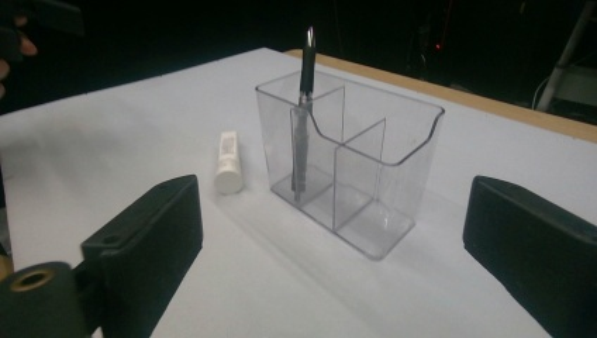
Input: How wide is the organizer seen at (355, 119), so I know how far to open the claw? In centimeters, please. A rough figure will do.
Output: ~13 cm
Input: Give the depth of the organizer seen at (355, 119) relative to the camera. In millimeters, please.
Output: ~253 mm
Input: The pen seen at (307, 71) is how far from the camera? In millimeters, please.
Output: ~257 mm
